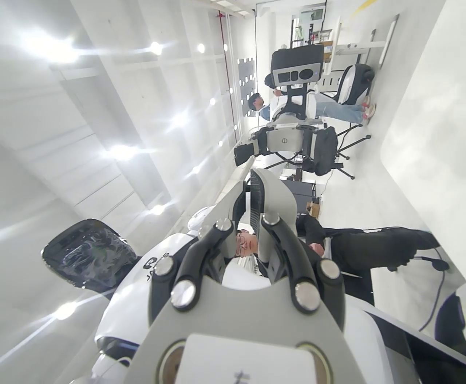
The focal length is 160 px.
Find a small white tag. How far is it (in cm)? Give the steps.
Pixel: (211, 359)
Edges: (182, 358), (313, 358)
Apparent size = 313 − 182 = 131 px
Real size ≈ 3.6 cm
Distance = focal length × real size / apparent size = 160 × 3.6 / 131 = 4.4 cm
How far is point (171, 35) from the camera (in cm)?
386.7
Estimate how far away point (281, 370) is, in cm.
4.2
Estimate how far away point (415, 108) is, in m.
0.340
